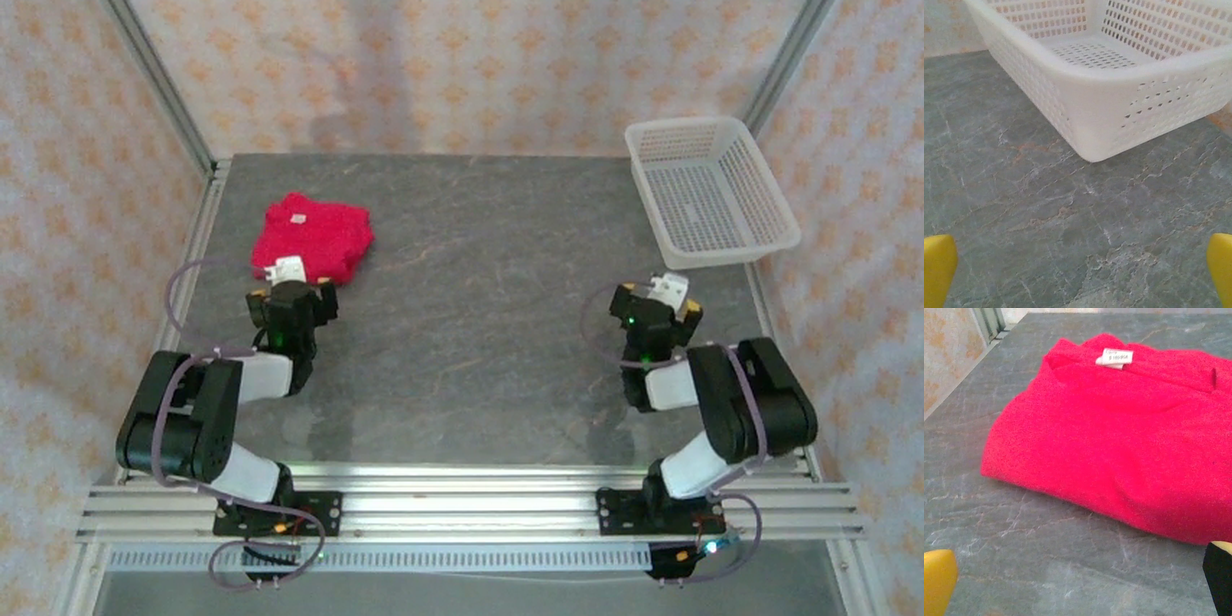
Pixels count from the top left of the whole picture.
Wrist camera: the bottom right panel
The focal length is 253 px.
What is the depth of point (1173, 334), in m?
0.334
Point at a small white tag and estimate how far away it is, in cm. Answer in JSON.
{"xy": [1114, 357], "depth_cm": 20.4}
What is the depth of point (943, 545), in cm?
18.1
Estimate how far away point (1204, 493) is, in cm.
12.8
